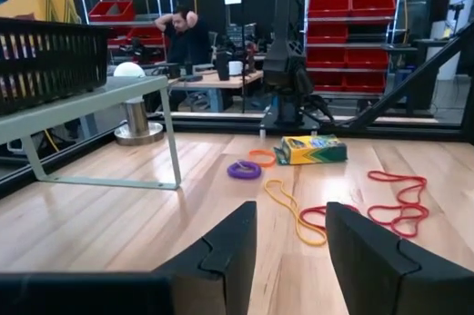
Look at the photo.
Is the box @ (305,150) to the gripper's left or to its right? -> Right.
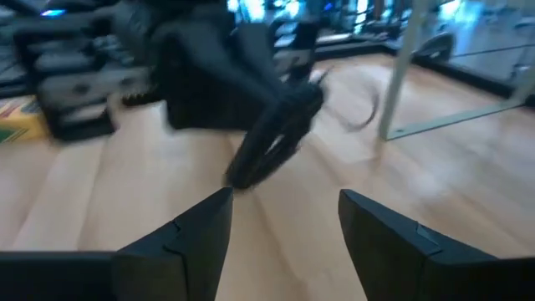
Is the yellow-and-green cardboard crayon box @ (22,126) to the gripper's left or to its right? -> Left.
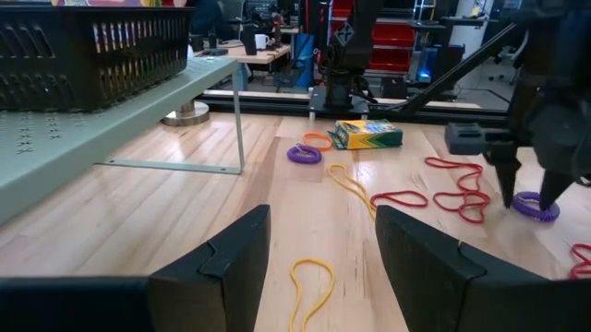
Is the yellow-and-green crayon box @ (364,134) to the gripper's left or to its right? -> Right.
